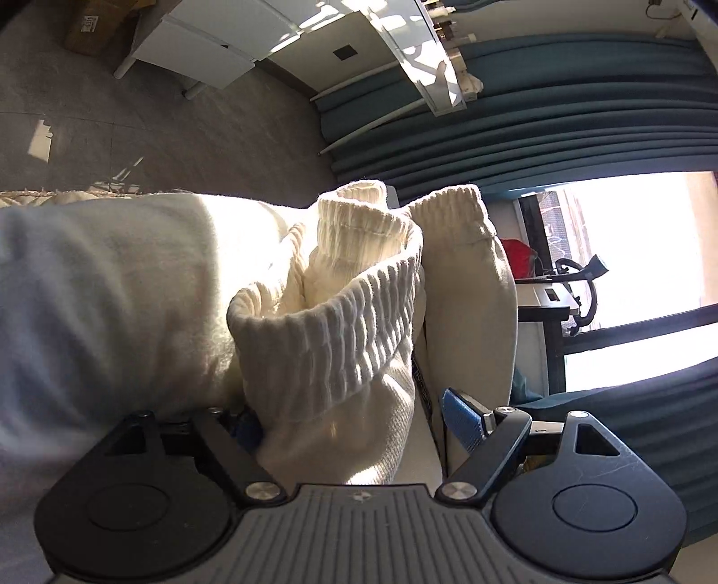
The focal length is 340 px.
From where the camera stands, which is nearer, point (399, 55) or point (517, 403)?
point (399, 55)

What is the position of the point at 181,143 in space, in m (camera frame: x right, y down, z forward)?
(-0.565, -0.530, 0.840)

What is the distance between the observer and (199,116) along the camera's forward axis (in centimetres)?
90.2

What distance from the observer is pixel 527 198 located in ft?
4.700

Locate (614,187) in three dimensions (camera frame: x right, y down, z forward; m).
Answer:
(1.299, -0.651, 1.277)

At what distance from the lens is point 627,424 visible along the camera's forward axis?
3.934 ft

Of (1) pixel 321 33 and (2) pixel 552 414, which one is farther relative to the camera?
(2) pixel 552 414

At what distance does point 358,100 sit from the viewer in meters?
1.536

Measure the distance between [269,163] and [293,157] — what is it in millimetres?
193

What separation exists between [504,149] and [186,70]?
4.346 ft

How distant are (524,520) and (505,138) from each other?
1.662m

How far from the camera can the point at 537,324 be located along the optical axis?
4.820 feet

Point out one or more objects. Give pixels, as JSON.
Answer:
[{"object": "bright window", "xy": [637, 251]}]

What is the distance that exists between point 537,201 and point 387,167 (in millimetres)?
766

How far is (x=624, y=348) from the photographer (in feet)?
4.503

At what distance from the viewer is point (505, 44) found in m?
1.156

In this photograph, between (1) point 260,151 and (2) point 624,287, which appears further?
(2) point 624,287

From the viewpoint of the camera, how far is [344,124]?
1.562 metres
